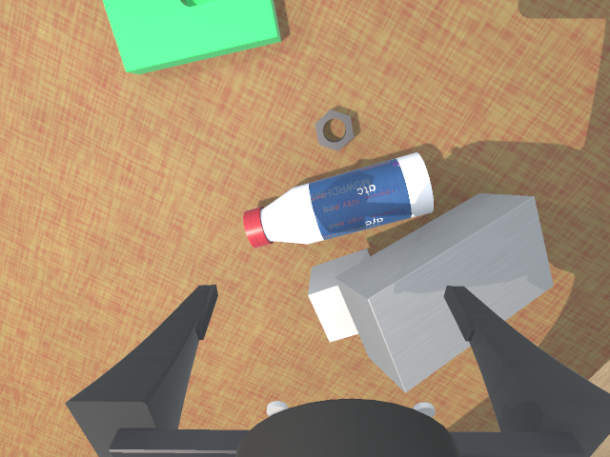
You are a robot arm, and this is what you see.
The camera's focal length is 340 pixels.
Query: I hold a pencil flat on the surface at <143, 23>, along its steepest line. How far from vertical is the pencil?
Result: 90°
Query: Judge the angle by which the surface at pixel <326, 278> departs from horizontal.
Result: 90°
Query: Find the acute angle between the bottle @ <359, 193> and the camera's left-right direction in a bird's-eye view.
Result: 17°
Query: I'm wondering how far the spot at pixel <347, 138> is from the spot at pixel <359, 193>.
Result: 4.5 centimeters
